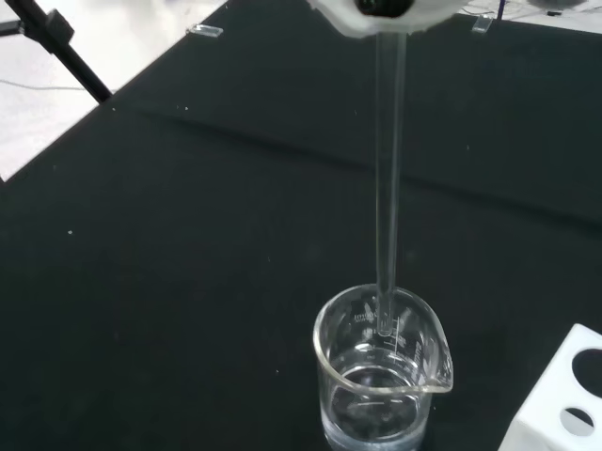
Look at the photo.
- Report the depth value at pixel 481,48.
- Approx. 68.3 cm
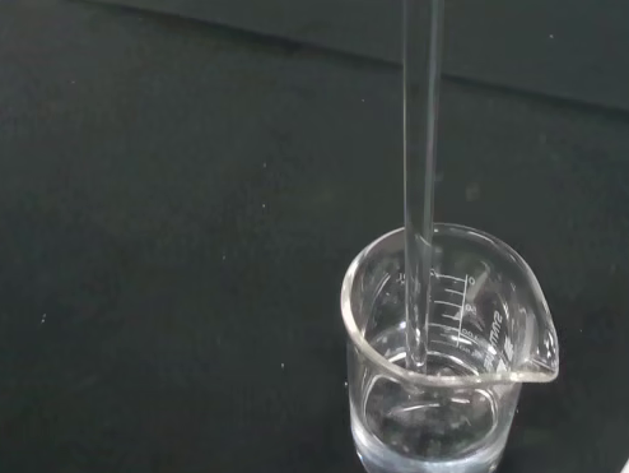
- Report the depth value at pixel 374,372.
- Approx. 26.0 cm
